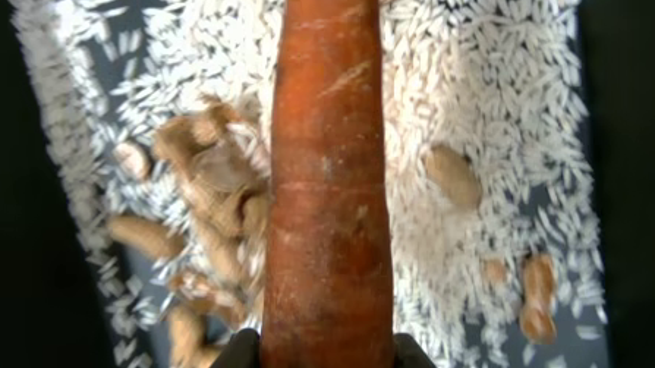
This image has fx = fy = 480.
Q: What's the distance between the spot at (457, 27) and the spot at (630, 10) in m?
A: 0.047
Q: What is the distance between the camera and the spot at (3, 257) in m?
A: 0.154
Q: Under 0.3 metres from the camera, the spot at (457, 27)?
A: Yep
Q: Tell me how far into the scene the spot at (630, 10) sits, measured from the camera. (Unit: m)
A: 0.131
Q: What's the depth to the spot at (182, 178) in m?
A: 0.151
